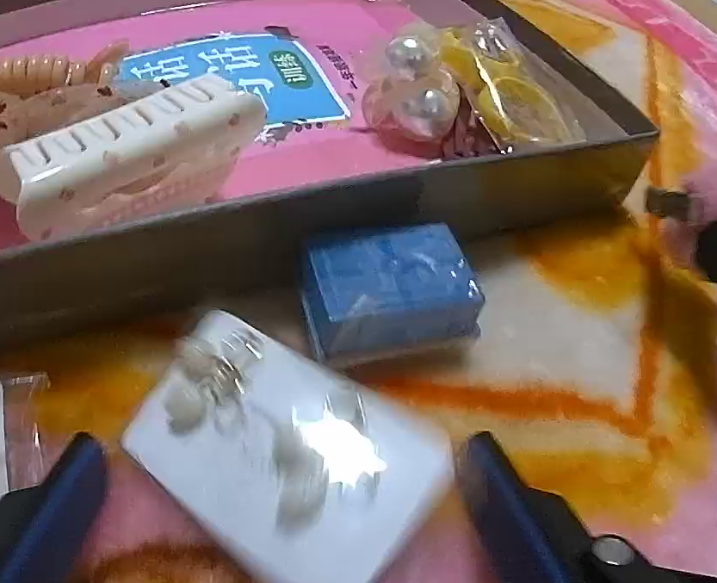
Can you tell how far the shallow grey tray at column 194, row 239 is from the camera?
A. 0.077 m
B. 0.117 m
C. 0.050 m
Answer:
B
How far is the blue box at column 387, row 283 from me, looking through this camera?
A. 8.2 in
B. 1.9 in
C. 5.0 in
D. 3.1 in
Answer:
C
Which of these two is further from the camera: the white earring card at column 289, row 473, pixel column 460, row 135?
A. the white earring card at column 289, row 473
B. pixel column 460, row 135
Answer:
B
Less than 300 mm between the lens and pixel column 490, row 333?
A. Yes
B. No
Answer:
A
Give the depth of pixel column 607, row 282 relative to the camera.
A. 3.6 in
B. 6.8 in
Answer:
B
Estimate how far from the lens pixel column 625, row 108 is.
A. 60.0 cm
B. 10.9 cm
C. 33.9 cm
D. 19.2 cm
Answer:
D
